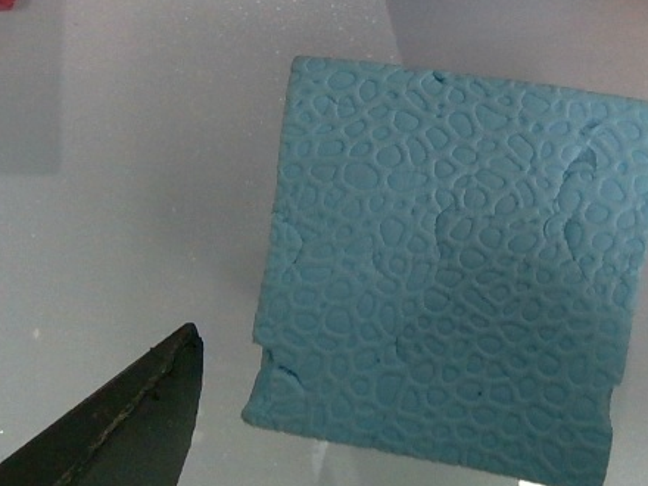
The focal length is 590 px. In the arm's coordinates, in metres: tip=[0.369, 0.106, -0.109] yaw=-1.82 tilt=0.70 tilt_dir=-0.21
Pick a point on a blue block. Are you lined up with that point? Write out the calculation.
Blue block: pixel (463, 218)
Going straight down, the gripper lands at: (442, 350)
Error right in the picture ≈ 0.002 m
Error up in the picture ≈ 0.020 m
Picture right, in the arm's axes = (cos(yaw), sin(yaw)) = (cos(-1.82), sin(-1.82)) = (-0.247, -0.969)
Picture up, in the arm's axes = (-sin(yaw), cos(yaw)) = (0.969, -0.247)
Move = error right × picture right + error up × picture up = 0.002 × (-0.247, -0.969) + 0.020 × (0.969, -0.247) = (0.019, -0.007) m
Goal = tip + move = (0.369, 0.106) + (0.019, -0.007) = (0.388, 0.099) m
Distance to move = √(0.019² + (-0.007)²) = 0.02025 m
Lined up (within 0.02 m)? 0.02025 ≥ 0.02, so no
